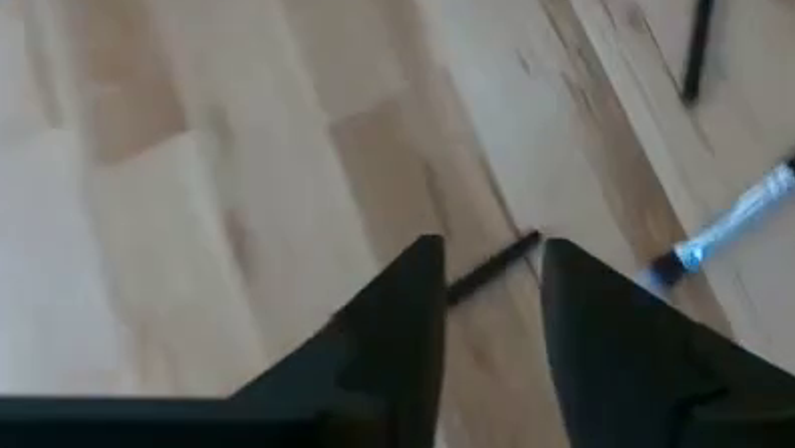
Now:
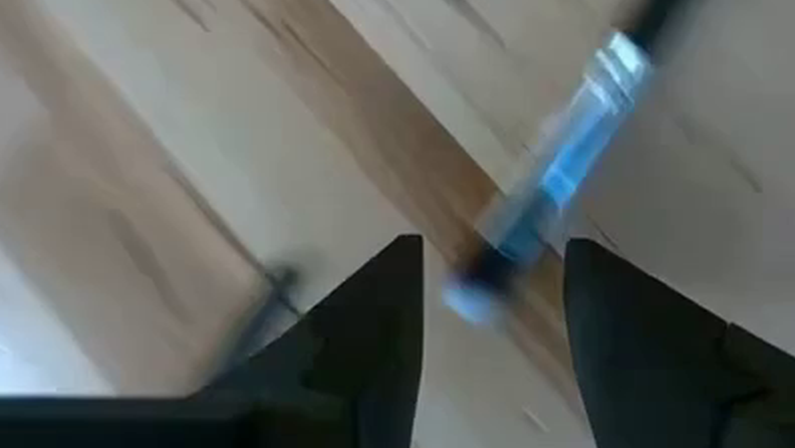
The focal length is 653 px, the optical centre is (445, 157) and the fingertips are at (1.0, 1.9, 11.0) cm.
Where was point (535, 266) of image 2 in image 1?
[688, 279]
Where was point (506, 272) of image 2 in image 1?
[675, 279]
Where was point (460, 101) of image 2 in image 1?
[675, 172]
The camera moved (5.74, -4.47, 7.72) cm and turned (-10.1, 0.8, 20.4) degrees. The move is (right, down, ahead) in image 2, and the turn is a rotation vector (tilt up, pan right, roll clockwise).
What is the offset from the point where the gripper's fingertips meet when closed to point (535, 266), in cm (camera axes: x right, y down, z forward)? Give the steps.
Same point in image 1: (688, 279)
Lens distortion: small
Corrected for the turn = (688, 279) rotated by (10.1, -0.8, -20.4) degrees = (683, 75)
Disparity in y = 75 − 266 = -191 px
Pixels from centre = 75 − 157 = -82 px
Depth = (focal length × move down − pixels from centre × move ahead) ÷ disparity = (653 × (-4.47) − (-82) × 7.72) ÷ (-191) = (-2918.91 − (-633.04)) ÷ (-191) = -2285.87 ÷ (-191) = 12.0 cm
Right of the camera = (x − centre x) × depth ÷ focal length = (535 − 445) × 12.0 ÷ 653 = 1.7 cm
Down from the camera = (y − centre y) × depth ÷ focal length = (266 − 157) × 12.0 ÷ 653 = 2.0 cm
Offset = (right, down, depth) − fingertips = (1.7, 2.0, 12.0) − (1.0, 1.9, 11.0) = (0.7, 0.1, 1.0) cm
Between the fingers? maybe
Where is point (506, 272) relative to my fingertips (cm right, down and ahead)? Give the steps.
Same point in image 1: (675, 279)
Lens distortion: small
Corrected for the turn = (675, 279) rotated by (10.1, -0.8, -20.4) degrees = (671, 80)
Disparity in y = 80 − 272 = -192 px
Pixels from centre = 80 − 157 = -77 px
Depth = (focal length × move down − pixels from centre × move ahead) ÷ disparity = (653 × (-4.47) − (-77) × 7.72) ÷ (-192) = (-2918.91 − (-594.44)) ÷ (-192) = -2324.47 ÷ (-192) = 12.1 cm
Right of the camera = (x − centre x) × depth ÷ focal length = (506 − 445) × 12.1 ÷ 653 = 1.1 cm
Down from the camera = (y − centre y) × depth ÷ focal length = (272 − 157) × 12.1 ÷ 653 = 2.1 cm
Offset = (right, down, depth) − fingertips = (1.1, 2.1, 12.1) − (1.0, 1.9, 11.0) = (0.1, 0.2, 1.1) cm
Between the fingers? maybe
